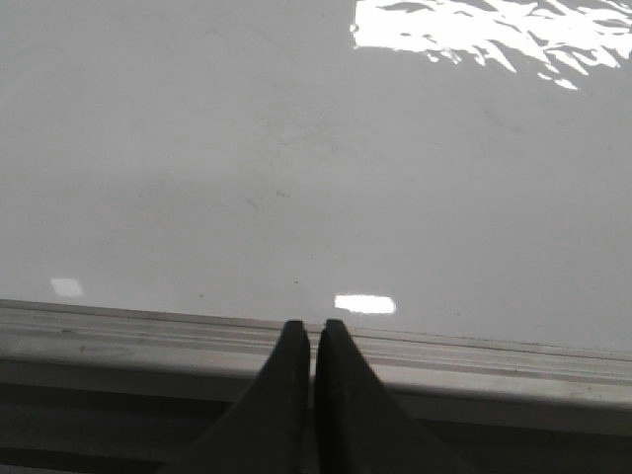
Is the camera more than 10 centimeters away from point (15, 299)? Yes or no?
Yes
